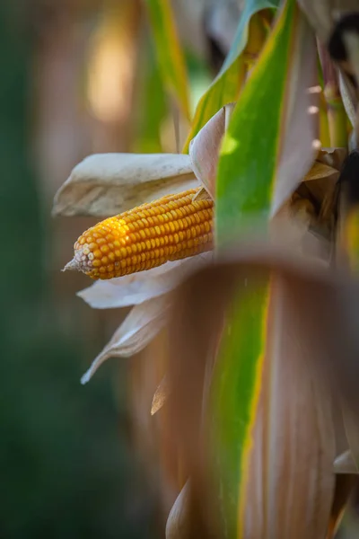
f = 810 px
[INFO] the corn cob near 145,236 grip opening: 50 mm
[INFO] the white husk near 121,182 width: 52 mm
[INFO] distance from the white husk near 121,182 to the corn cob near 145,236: 102 mm
